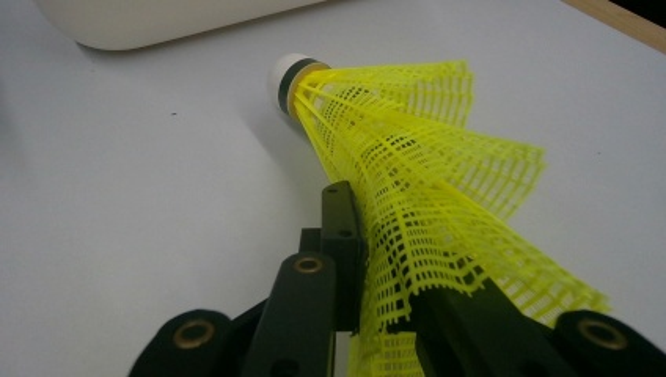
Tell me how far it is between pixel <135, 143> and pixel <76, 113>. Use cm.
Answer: around 3.5 centimetres
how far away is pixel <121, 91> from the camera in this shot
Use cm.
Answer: around 16.5 centimetres
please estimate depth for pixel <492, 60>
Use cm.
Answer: around 20.8 centimetres
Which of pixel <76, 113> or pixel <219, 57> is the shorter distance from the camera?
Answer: pixel <76, 113>
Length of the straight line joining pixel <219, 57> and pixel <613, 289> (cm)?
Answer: around 20.9 centimetres
